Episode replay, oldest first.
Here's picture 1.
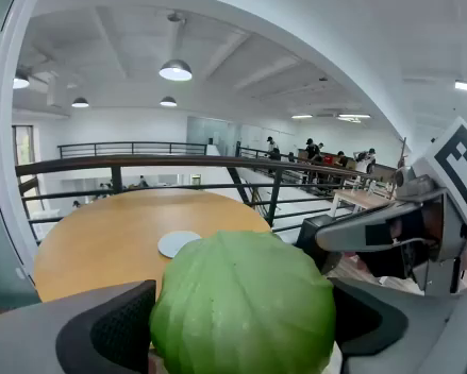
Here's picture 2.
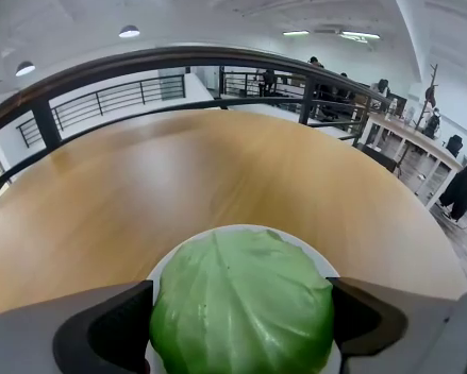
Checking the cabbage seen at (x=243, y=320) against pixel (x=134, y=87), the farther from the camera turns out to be pixel (x=134, y=87).
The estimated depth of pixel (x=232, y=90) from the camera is 5.5 metres.
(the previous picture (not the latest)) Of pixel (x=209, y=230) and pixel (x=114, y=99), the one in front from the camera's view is pixel (x=209, y=230).
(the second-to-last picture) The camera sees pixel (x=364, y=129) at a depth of 5.0 metres.
